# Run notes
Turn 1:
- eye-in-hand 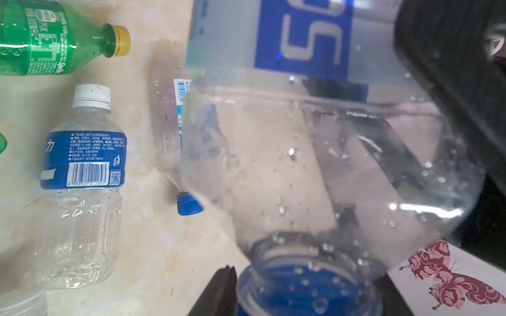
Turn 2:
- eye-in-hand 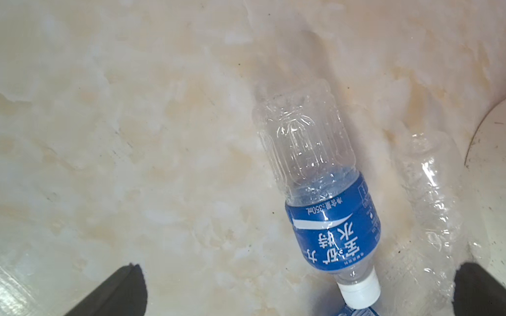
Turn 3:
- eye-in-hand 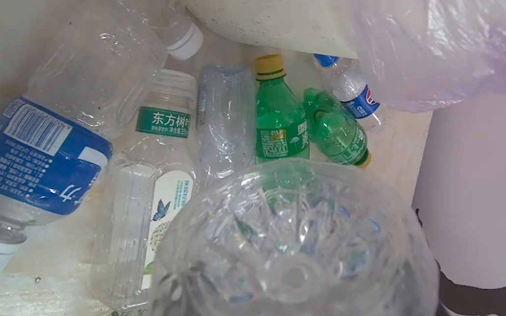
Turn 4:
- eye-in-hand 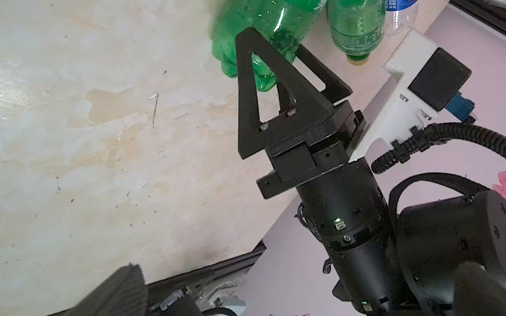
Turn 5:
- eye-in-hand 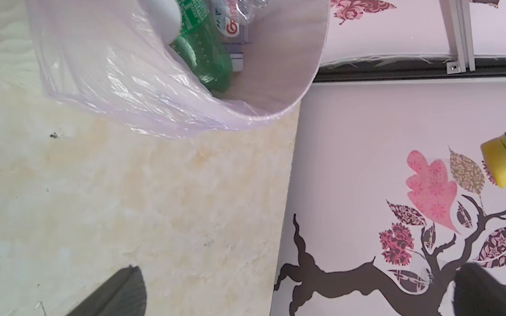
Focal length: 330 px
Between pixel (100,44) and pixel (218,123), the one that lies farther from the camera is pixel (218,123).
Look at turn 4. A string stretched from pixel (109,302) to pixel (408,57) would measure 0.187 m.
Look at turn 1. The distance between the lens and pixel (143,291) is 0.403 m.
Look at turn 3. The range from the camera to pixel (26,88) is 0.242 m.
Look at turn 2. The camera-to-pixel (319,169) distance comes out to 0.288 m.
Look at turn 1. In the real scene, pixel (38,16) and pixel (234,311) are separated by 0.291 m, point to point.
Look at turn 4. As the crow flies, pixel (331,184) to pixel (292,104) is 0.080 m.
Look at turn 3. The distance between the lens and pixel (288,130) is 0.334 m.
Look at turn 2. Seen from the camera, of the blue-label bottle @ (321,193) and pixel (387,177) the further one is pixel (387,177).
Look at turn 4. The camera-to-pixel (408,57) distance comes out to 0.189 m.
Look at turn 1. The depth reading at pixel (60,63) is 0.301 m.
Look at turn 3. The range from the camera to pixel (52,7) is 0.236 m.
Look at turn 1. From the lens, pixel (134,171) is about 0.397 m away.
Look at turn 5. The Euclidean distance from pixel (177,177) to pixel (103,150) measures 0.135 m.
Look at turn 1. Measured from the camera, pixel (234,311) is 0.093 m away.
